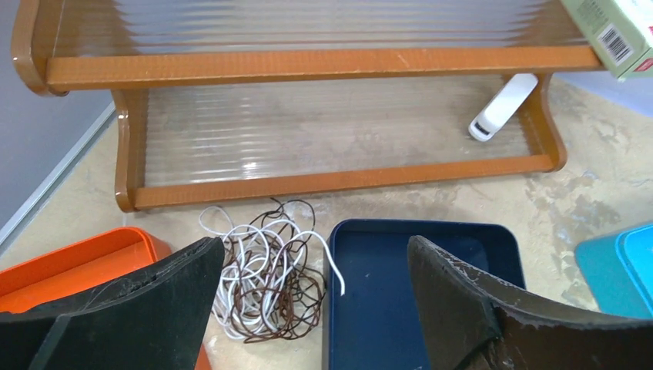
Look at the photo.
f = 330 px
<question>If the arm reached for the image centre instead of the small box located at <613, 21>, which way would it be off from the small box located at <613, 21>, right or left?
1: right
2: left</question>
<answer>2</answer>
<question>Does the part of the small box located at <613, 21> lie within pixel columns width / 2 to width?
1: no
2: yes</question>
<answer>2</answer>
